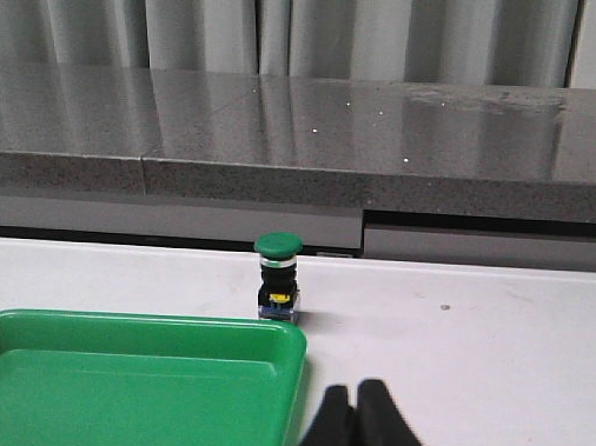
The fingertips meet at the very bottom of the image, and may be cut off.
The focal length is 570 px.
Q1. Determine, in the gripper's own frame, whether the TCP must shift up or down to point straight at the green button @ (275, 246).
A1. The gripper should go down.

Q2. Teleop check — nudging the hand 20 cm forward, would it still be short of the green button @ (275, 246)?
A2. yep

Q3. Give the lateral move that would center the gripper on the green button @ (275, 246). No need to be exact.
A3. Around 6 cm left.

